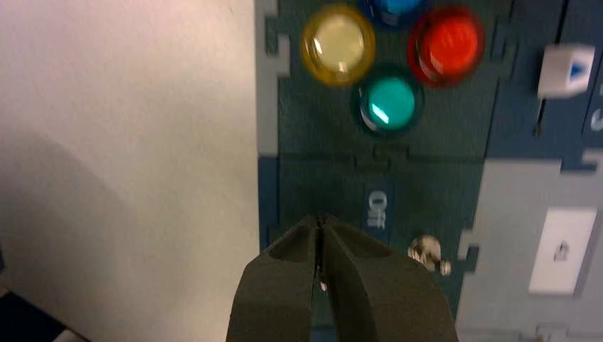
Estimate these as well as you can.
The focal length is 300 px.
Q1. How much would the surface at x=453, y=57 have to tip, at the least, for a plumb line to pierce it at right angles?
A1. 1 deg.

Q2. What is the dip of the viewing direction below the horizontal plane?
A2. 75 deg.

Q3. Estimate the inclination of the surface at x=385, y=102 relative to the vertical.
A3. 89 deg.

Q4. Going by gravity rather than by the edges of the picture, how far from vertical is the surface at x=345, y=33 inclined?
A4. 89 deg.

